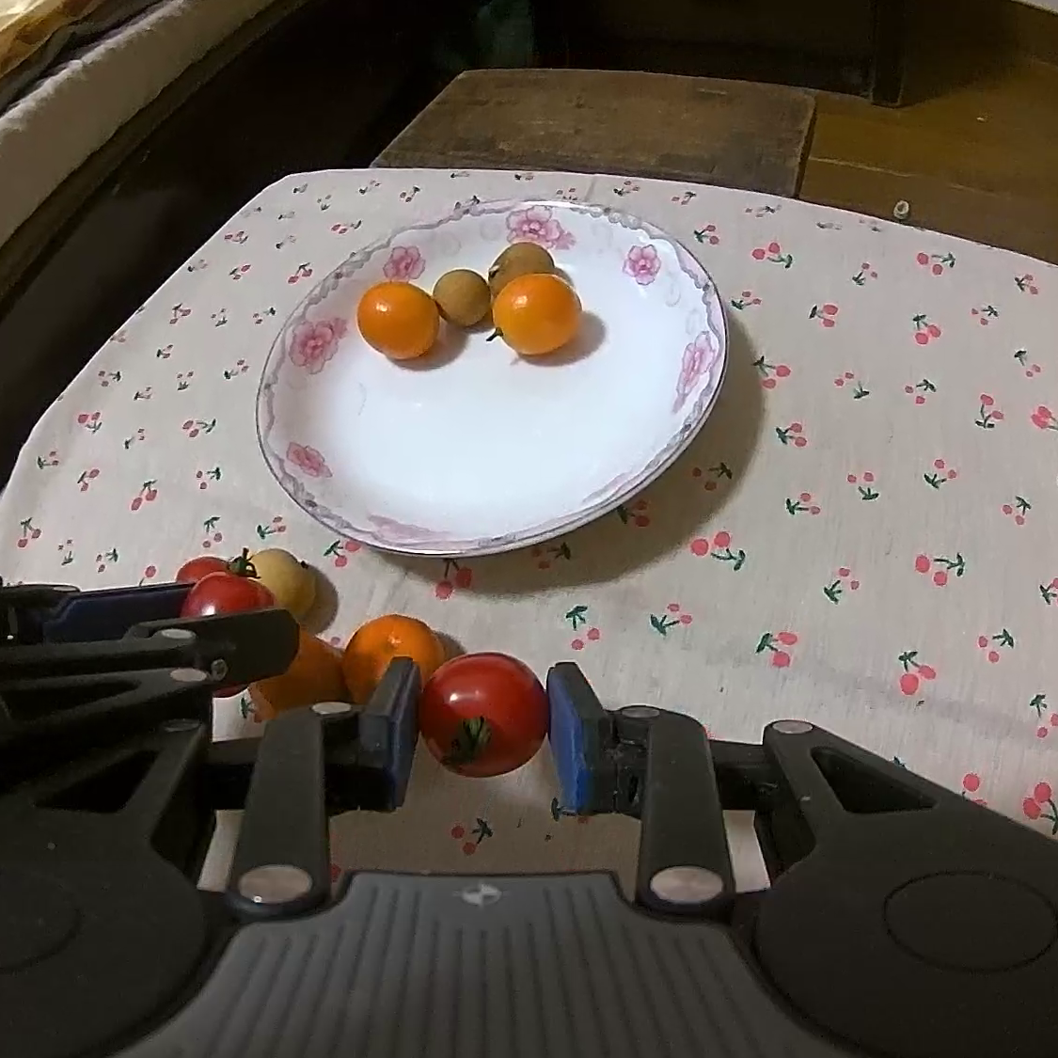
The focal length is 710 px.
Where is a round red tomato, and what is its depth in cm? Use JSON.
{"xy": [481, 713], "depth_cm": 13.2}
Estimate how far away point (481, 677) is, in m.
0.137
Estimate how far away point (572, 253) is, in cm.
30.4
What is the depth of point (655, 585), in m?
0.232
